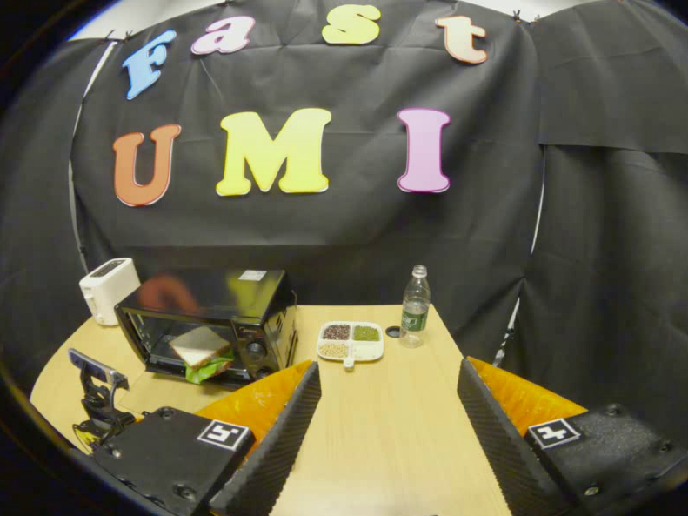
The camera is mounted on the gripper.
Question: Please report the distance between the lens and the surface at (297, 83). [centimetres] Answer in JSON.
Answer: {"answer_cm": 69.6}

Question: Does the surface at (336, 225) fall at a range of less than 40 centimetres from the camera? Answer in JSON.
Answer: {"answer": false}

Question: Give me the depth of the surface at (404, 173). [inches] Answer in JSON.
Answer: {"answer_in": 30.8}

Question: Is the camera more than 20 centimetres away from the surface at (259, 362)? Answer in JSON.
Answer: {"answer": true}

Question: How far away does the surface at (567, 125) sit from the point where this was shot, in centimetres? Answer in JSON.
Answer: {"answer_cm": 55.5}

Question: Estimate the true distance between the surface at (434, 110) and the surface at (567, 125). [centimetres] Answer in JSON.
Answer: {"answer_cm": 44.2}

